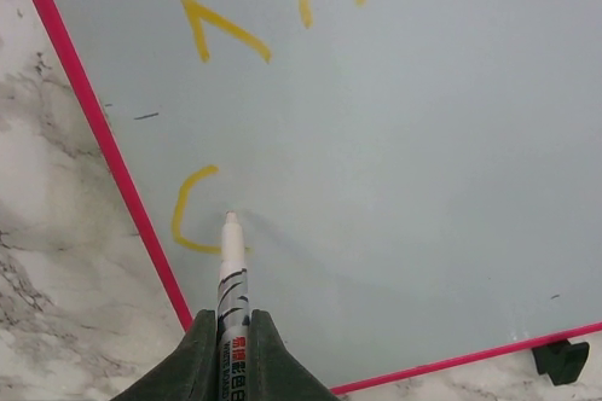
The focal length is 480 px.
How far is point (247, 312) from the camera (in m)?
0.14
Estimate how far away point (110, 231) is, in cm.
30.9
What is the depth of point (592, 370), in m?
0.28
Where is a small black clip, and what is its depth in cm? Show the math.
Position in the image: (562, 360)
Opposite edges: (558, 341), (569, 383)
Span in pixels = √((569 − 558)² + (383 − 341)²) = 43 px
Physical span ≈ 2.4 cm
Distance = focal length × physical span / span in pixels = 480 × 2.4 / 43 = 26.8 cm
